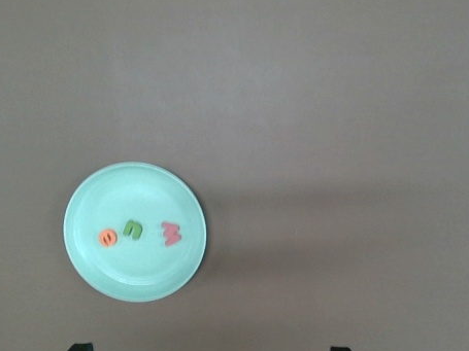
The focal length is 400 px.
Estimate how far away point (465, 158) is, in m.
0.56
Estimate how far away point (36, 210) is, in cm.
57.2
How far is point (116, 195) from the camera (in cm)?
56.4
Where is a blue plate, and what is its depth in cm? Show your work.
Position in the image: (134, 231)
Edge pixels: (64, 232), (205, 232)
Apparent size = 205 - 64 = 141 px
True size ~ 19.6 cm
Distance from the camera = focal length * true size / apparent size = 400 * 19.6 / 141 = 55.6 cm
